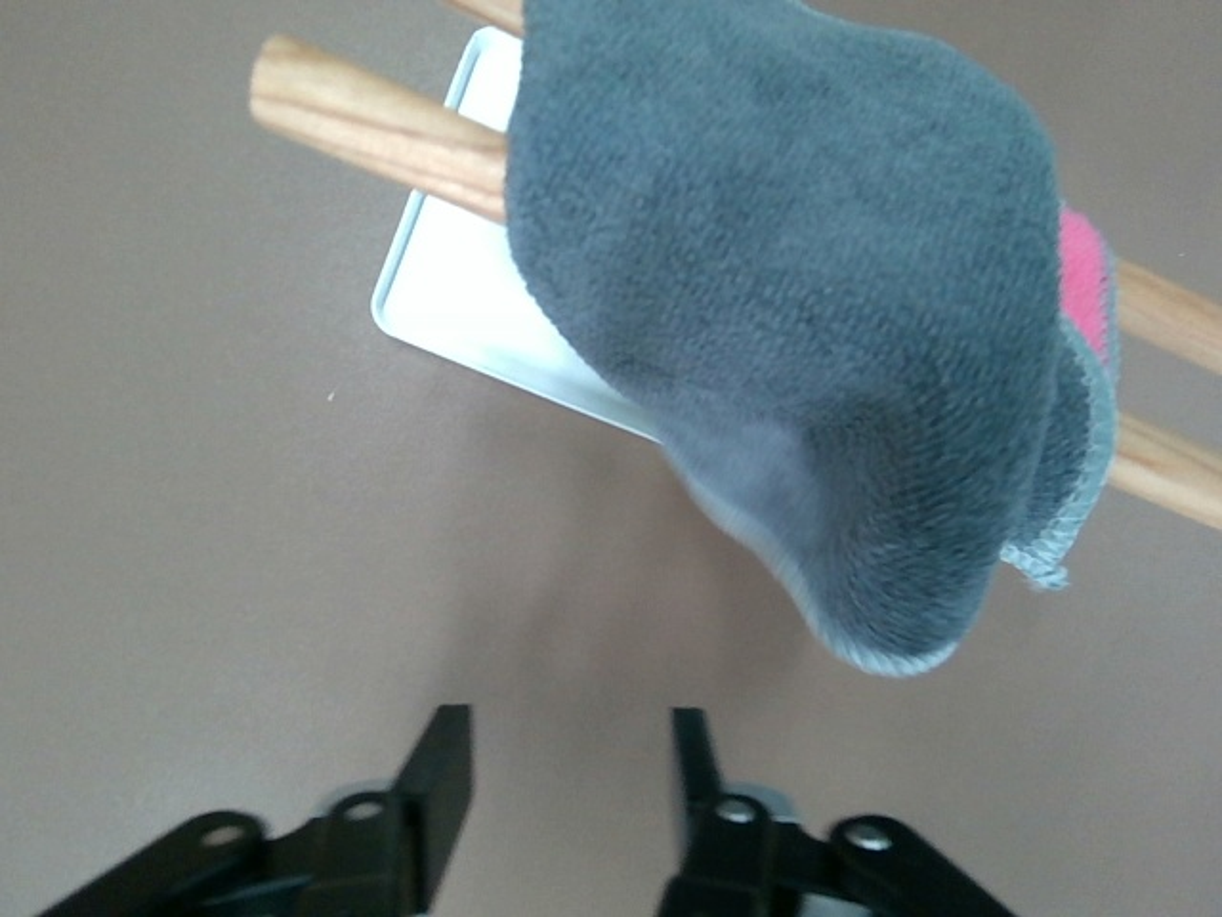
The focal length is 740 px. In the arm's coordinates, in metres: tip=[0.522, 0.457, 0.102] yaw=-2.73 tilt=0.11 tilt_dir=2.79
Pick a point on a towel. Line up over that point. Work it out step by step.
Towel: at (802, 325)
Going straight down, the gripper lands at: (565, 598)
Gap right in the picture ≈ 0.029 m
Gap up in the picture ≈ 0.090 m
Picture right, in the arm's axes = (cos(yaw), sin(yaw)) = (cos(-2.73), sin(-2.73)) = (-0.916, -0.400)
Picture up, in the arm's axes = (-sin(yaw), cos(yaw)) = (0.400, -0.916)
Move = gap right · picture right + gap up · picture up = 0.029 · (-0.916, -0.400) + 0.090 · (0.400, -0.916) = (0.009, -0.094) m
New position = tip + move = (0.522, 0.457) + (0.009, -0.094) = (0.531, 0.363) m
Length of the move = √(0.009² + (-0.094)²) = 0.094 m
Lined up before the move (within 0.02 m)? 0.094 ≥ 0.02, so no
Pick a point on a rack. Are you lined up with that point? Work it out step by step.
Rack: at (382, 130)
Going straight down, the gripper lands at: (565, 598)
Gap right in the picture ≈ -0.027 m
Gap up in the picture ≈ 0.121 m
Picture right, in the arm's axes = (cos(yaw), sin(yaw)) = (cos(-2.73), sin(-2.73)) = (-0.916, -0.400)
Picture up, in the arm's axes = (-sin(yaw), cos(yaw)) = (0.400, -0.916)
Move = gap right · picture right + gap up · picture up = -0.027 · (-0.916, -0.400) + 0.121 · (0.400, -0.916) = (0.073, -0.100) m
New position = tip + move = (0.522, 0.457) + (0.073, -0.100) = (0.595, 0.357) m
Length of the move = √(0.073² + (-0.100)²) = 0.124 m
Lined up (within 0.02 m)? 0.124 ≥ 0.02, so no
